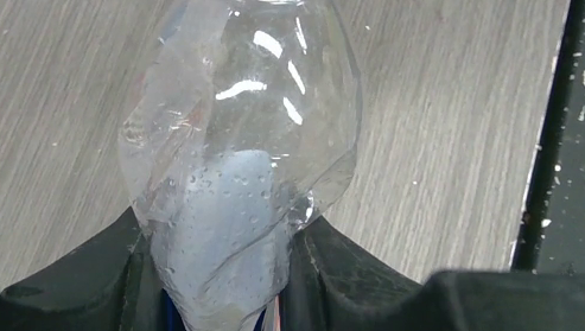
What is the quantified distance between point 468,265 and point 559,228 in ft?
0.173

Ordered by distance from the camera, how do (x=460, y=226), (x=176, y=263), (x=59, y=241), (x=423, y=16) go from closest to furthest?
(x=176, y=263), (x=59, y=241), (x=460, y=226), (x=423, y=16)

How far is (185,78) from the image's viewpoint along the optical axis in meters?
0.089

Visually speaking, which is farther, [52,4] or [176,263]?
[52,4]

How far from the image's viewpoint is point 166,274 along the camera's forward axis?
0.095 meters

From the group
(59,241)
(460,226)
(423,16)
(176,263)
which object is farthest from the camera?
(423,16)

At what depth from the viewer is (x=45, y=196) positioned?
0.871ft

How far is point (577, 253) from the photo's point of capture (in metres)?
0.285

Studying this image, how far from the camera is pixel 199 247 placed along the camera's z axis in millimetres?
91

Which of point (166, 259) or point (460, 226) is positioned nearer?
point (166, 259)

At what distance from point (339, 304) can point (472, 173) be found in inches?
9.39

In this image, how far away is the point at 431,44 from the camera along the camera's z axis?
0.302m

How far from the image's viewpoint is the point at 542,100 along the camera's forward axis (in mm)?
301

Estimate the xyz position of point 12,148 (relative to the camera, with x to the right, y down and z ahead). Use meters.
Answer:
(-0.156, -0.009, 0.268)

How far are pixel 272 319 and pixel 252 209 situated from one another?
0.031 m

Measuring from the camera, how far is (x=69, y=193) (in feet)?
0.876

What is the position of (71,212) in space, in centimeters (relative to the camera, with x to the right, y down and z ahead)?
(-11.9, 2.6, 26.5)

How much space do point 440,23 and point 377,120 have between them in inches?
2.81

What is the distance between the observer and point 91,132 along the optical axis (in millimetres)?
274

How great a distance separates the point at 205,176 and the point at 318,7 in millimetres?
36

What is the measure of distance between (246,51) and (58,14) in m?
0.248

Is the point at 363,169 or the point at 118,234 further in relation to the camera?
the point at 363,169

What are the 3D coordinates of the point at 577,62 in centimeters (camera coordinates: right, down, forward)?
(16.0, -5.9, 30.7)
